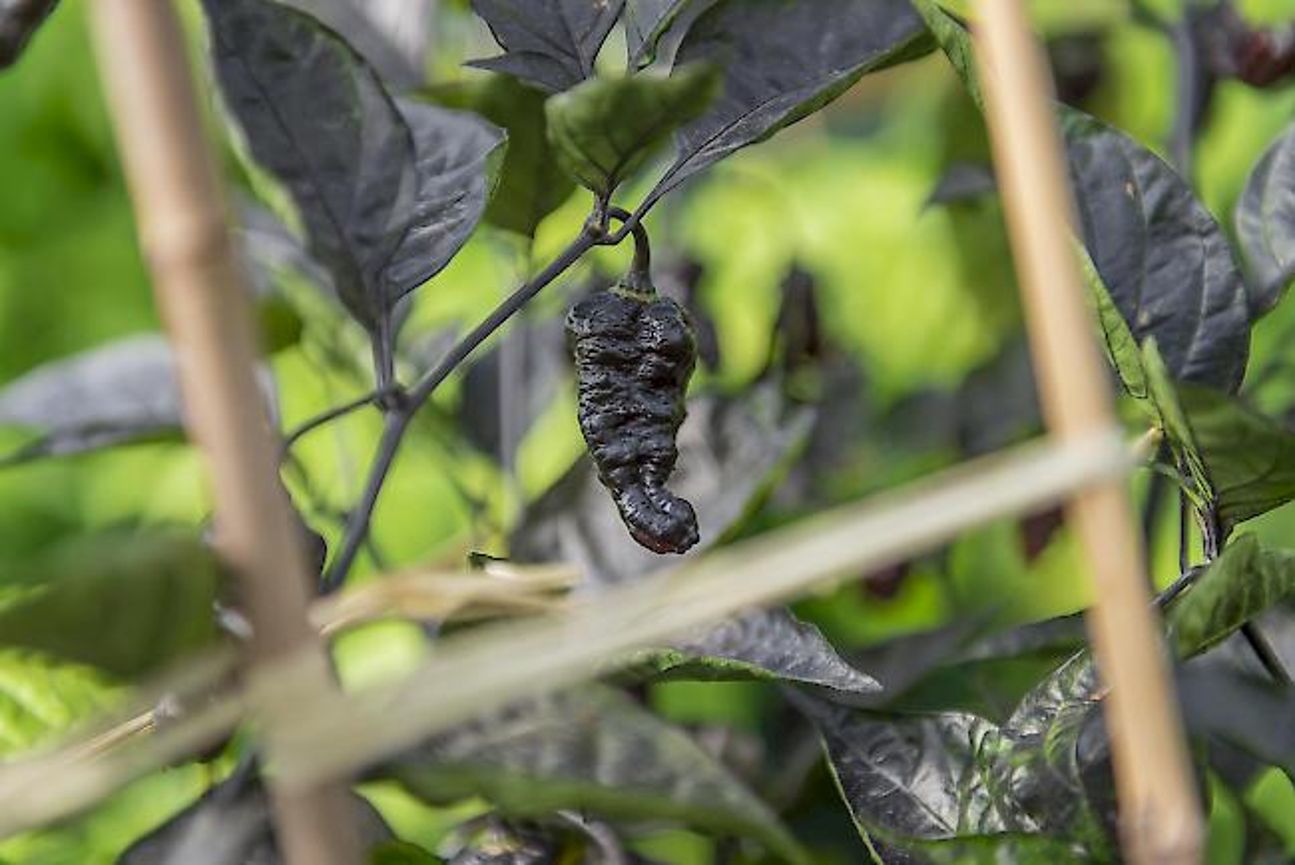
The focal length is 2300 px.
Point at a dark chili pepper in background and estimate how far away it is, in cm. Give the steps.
Pixel: (634, 399)
Edges: (638, 232), (654, 551)
Apparent size = √((654 - 638)² + (551 - 232)²) = 319 px
Real size ≈ 6.0 cm
Depth = focal length × real size / apparent size = 2300 × 6.0 / 319 = 43.3 cm
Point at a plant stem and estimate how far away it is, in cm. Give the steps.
Pixel: (425, 393)
Edges: (321, 588), (588, 226)
Apparent size = √((588 - 321)² + (588 - 226)²) = 450 px
Real size ≈ 8.8 cm
Depth = focal length × real size / apparent size = 2300 × 8.8 / 450 = 45.0 cm
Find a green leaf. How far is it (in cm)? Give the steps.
Pixel: (1158, 254)
Edges: (1070, 108), (1236, 387)
Apparent size = √((1236 - 1070)² + (387 - 108)²) = 325 px
Real size ≈ 6.5 cm
Depth = focal length × real size / apparent size = 2300 × 6.5 / 325 = 46.0 cm
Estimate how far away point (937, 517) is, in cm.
33.5
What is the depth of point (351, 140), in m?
0.43
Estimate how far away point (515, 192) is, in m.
0.50
